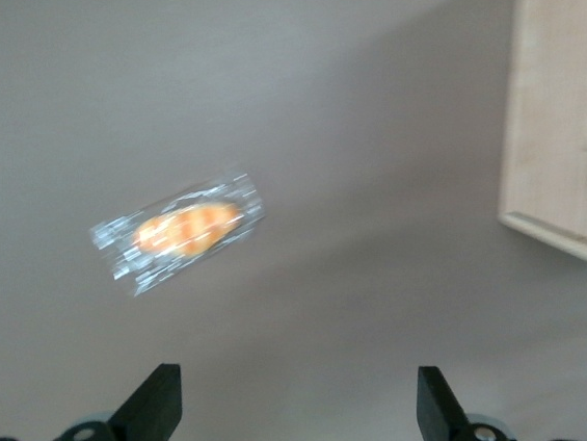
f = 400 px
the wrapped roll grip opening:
3.5 inches
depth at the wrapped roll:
20.0 inches
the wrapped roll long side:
8.4 inches
